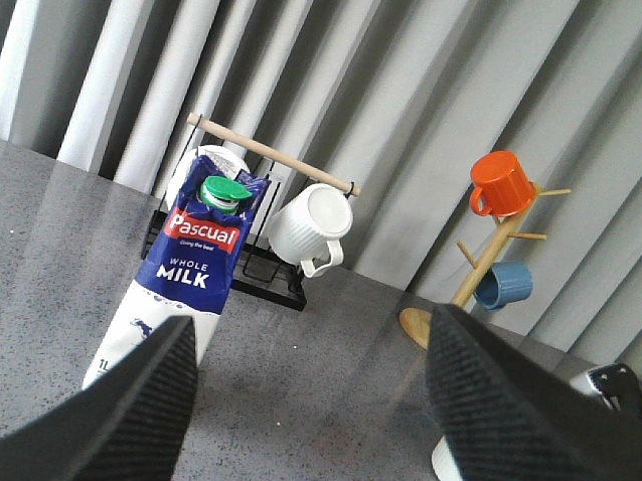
**Question:** Depth to point 133,20, please. Use centimetres.
**Answer:** Looking through the camera, point 133,20 is about 65.9 centimeters away.

**Question:** Give the depth of point 72,277 relative to the camera. Use centimetres.
**Answer:** Point 72,277 sits 50.4 centimeters from the camera.

**Question:** Camera-to-milk carton located at 185,282 range? Use centimetres.
**Answer:** The depth of the milk carton located at 185,282 is 35.5 centimeters.

**Question:** I'd like the distance from the camera to point 279,319. Use centimetres.
**Answer:** The distance between the lens and point 279,319 is 62.3 centimeters.

**Question:** depth of point 382,444
Use centimetres.
**Answer:** From the viewpoint of this photo, point 382,444 is 51.0 centimeters away.

**Question:** Between point 72,277 and the milk carton located at 185,282, how far is it? Use centimetres.
**Answer:** Measured in 3D, the distance from the milk carton located at 185,282 to point 72,277 is 21.4 centimeters.

**Question:** What's the camera depth reading for point 254,336? Use centimetres.
**Answer:** From the viewpoint of this photo, point 254,336 is 56.7 centimeters away.

**Question:** So how far is point 382,444 from point 501,426? Use centimetres.
**Answer:** The direct distance between point 382,444 and point 501,426 works out to 46.6 centimeters.

